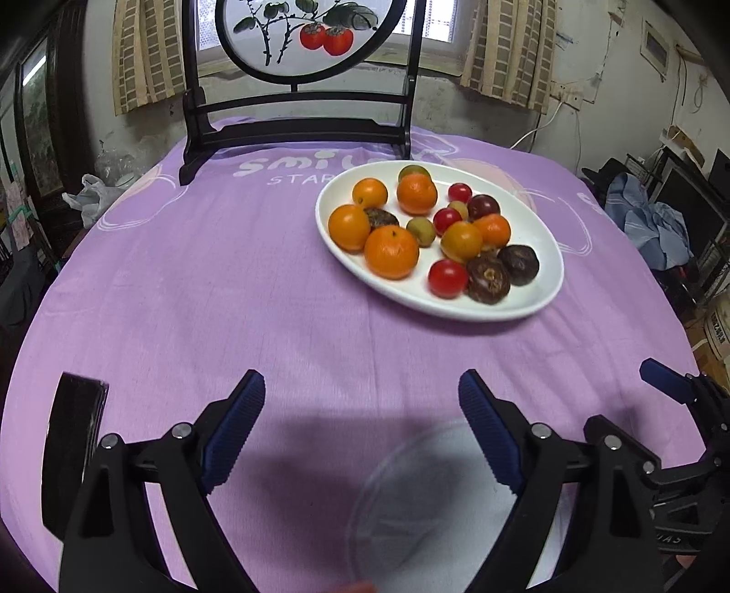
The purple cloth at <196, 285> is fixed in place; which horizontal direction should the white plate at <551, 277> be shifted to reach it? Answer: Left
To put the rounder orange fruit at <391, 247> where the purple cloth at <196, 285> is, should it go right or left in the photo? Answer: Left
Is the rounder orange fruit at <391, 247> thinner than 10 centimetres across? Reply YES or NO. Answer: YES
